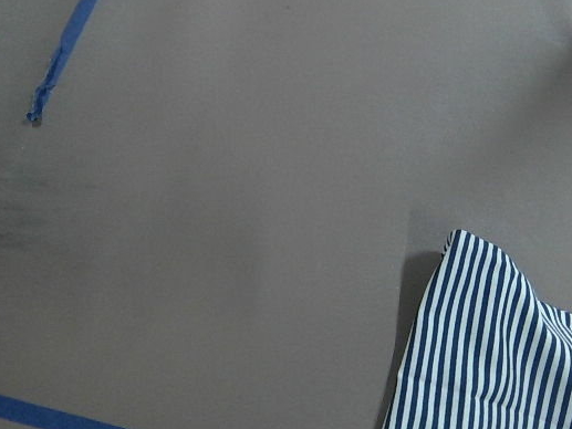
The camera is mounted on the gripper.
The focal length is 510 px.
Q: Give me the depth of the spot at pixel (453, 314). Report lengths in centimeters. Just the number.
A: 30.0
Q: Give me the depth of the spot at pixel (314, 13). Report lengths in centimeters. Just the number.
A: 35.7
Q: Give me the depth of the spot at pixel (497, 29). Report lengths in centimeters. Just the number.
A: 38.4
Q: Give me the depth of the spot at pixel (164, 33). Report lengths in centimeters. Just the number.
A: 33.0
Q: Give me the depth of the spot at pixel (399, 282). Report lengths in centimeters. Just the number.
A: 30.5
